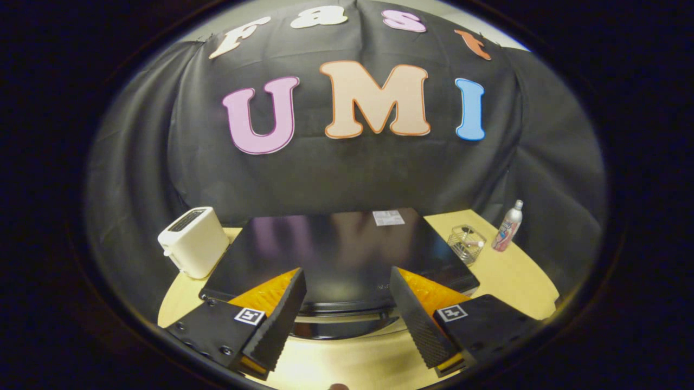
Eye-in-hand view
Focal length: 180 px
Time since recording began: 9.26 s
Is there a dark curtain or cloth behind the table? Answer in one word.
Yes

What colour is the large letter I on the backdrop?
The letter I is blue.

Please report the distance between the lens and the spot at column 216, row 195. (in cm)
Around 60.7 cm.

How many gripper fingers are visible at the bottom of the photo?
There are two gripper fingers.

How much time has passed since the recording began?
9.26 seconds have passed since the recording began.

